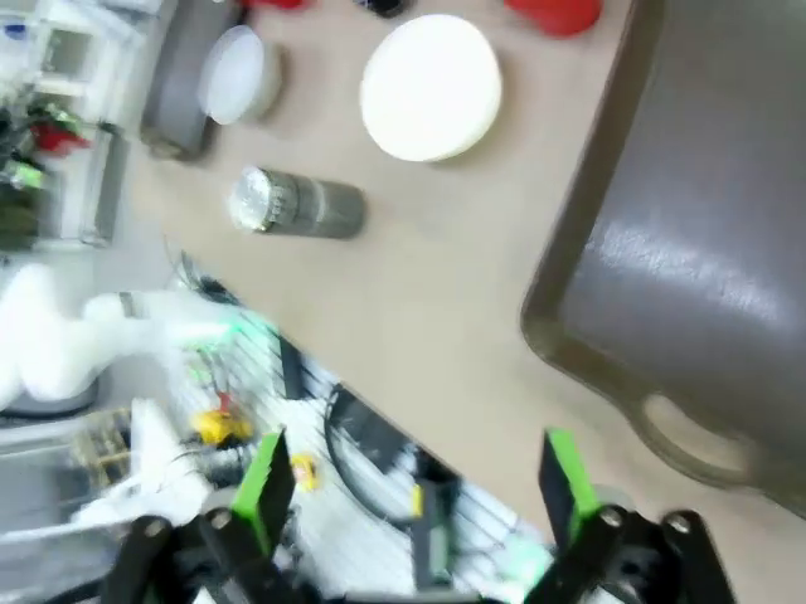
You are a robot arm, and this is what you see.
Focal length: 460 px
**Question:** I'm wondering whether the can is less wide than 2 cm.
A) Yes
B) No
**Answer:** B) No

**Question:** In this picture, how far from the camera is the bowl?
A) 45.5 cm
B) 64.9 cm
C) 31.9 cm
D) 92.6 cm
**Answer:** C) 31.9 cm

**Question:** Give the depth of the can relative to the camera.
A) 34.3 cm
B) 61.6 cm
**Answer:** A) 34.3 cm

